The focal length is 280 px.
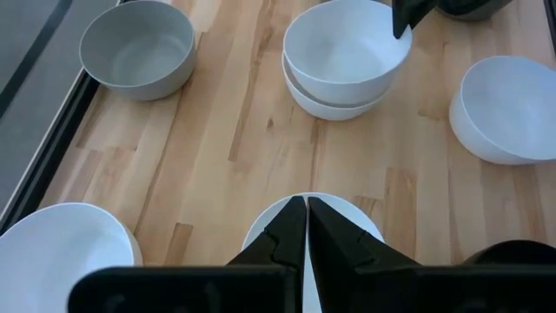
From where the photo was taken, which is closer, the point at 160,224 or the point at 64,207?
the point at 64,207

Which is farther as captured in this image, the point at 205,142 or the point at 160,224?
the point at 205,142

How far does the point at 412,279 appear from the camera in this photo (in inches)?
1.44

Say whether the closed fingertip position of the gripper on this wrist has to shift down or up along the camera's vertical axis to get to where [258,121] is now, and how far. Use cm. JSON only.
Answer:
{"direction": "up", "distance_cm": 7.5}

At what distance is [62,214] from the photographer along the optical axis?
319 millimetres

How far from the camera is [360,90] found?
33.4cm

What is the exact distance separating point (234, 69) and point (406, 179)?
30.7 cm

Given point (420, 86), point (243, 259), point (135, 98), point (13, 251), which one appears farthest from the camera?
point (420, 86)

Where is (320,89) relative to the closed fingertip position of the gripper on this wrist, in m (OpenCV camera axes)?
(0.038, -0.103, 0.232)

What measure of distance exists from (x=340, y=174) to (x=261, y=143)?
0.391 ft

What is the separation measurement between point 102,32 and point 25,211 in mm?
269

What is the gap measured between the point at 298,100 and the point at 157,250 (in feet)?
0.880

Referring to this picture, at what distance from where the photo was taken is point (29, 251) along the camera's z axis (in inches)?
12.48

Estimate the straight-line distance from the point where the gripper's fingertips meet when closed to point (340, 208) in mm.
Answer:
222

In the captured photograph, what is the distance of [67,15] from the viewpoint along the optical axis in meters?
1.629

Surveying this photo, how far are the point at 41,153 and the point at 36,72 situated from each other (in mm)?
1544

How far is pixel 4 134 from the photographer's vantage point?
4.418ft

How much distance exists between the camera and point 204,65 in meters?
0.452

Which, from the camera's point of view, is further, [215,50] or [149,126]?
[215,50]

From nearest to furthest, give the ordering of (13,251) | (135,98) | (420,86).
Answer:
1. (13,251)
2. (135,98)
3. (420,86)

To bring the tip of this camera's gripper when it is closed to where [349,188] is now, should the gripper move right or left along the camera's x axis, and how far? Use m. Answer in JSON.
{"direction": "right", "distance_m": 0.084}

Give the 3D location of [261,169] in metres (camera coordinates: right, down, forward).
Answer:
(-0.026, 0.013, 0.390)

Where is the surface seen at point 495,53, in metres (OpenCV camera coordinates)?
(0.363, -0.179, 0.470)

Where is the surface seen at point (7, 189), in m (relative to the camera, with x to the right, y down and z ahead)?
(-1.218, 0.132, 1.241)

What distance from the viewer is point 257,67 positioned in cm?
45.2

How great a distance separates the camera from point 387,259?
6.0 cm

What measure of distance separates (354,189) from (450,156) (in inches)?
5.97
